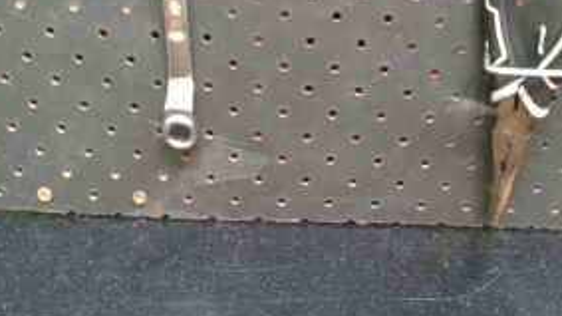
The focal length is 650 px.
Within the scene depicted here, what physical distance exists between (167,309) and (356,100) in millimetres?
139

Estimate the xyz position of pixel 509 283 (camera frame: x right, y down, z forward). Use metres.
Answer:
(0.118, 0.064, 0.322)

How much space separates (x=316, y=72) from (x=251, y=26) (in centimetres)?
4.0

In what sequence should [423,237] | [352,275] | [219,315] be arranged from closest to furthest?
[219,315] → [352,275] → [423,237]

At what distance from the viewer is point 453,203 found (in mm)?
356

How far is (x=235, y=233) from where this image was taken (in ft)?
1.178

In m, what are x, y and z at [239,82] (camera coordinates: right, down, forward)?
(-0.020, -0.039, 0.336)

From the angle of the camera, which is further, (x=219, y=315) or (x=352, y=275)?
(x=352, y=275)

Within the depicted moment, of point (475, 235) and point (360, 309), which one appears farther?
point (475, 235)

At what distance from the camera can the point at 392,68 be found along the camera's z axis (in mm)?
327

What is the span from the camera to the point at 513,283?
1.057ft

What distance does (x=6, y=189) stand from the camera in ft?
1.213

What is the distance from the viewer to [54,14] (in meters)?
0.328

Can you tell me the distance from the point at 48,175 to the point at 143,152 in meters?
0.055

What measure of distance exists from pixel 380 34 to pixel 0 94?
0.651 ft

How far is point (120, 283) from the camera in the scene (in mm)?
327

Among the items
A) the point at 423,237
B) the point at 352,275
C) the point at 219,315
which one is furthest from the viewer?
the point at 423,237

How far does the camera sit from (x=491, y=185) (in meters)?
0.350

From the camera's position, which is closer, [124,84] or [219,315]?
[219,315]

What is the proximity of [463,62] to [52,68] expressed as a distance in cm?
21.0

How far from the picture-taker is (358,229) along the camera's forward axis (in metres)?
0.360

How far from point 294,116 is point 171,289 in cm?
10.7

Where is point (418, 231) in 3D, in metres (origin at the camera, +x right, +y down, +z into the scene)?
(0.078, 0.041, 0.359)
